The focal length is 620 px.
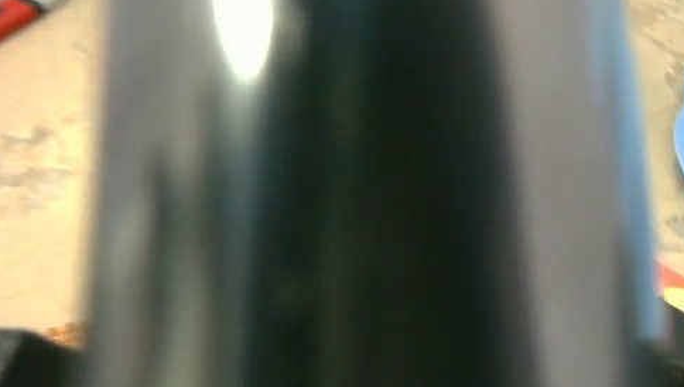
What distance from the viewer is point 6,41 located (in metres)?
0.539

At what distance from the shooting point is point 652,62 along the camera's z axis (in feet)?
1.319

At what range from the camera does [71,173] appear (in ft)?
1.442

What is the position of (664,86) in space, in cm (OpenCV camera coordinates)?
(22.1, -7.3, 38.8)

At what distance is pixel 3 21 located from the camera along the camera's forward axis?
0.534m

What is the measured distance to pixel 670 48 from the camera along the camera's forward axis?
407 mm

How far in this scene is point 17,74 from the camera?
1.677 ft

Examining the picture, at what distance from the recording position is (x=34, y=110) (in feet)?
1.582

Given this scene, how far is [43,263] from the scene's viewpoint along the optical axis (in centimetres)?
39.9

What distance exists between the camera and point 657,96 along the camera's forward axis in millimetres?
385

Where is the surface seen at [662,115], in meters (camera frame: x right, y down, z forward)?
(0.211, -0.051, 0.375)

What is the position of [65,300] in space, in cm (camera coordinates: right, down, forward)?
(-15.4, 6.0, 38.1)
